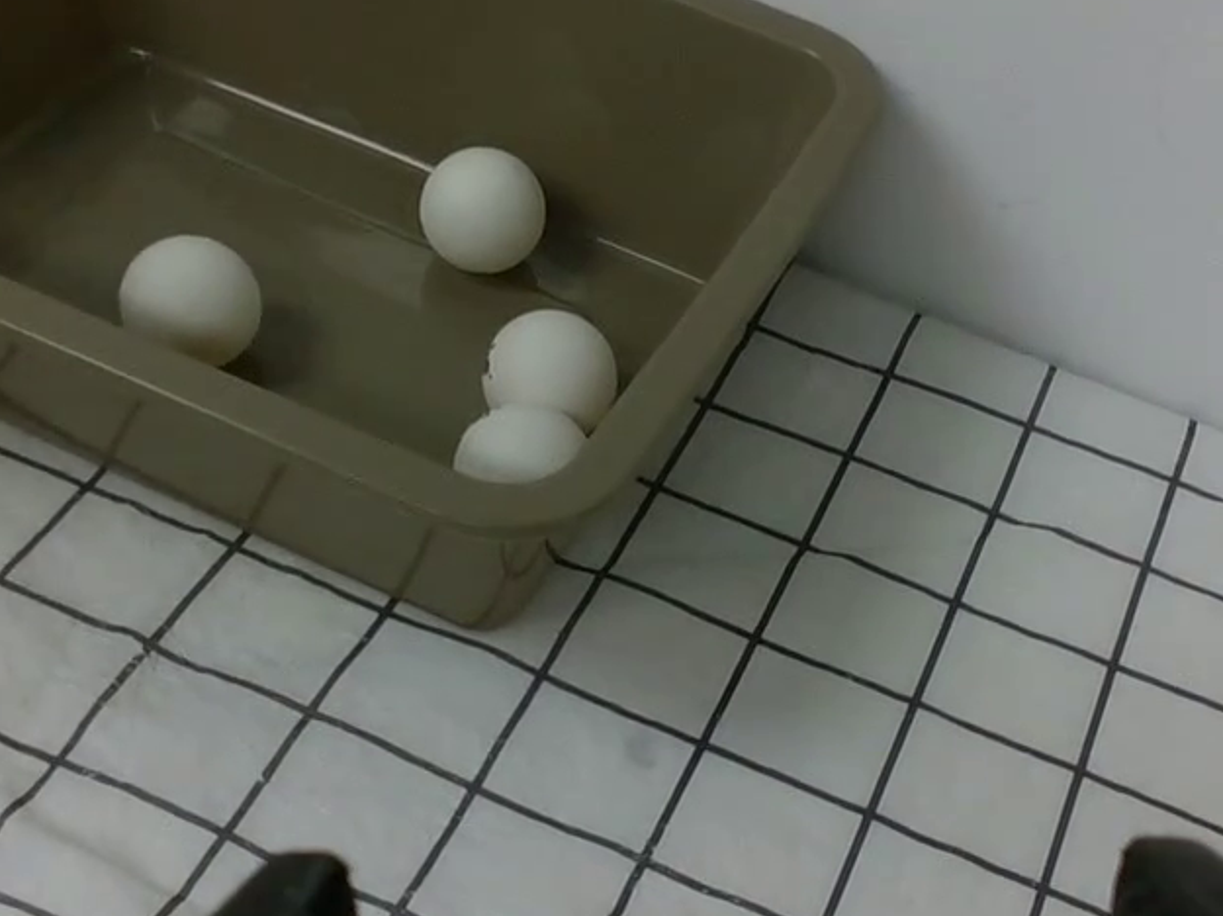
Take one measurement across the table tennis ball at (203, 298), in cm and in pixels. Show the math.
Actual size ~ 4.1 cm
Edges: (129, 265), (259, 324)
Size in the image = sqrt((259 - 129)**2 + (324 - 265)**2) = 143 px
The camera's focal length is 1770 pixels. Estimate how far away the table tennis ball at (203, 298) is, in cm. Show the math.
Depth = focal length * actual size / size in the image = 1770 * 4.1 / 143 = 50.7 cm
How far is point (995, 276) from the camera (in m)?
0.577
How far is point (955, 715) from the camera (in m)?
0.491
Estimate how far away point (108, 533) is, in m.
0.496
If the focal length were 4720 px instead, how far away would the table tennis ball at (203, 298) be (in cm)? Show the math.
Depth = focal length * actual size / size in the image = 4720 * 4.1 / 143 = 135.3 cm
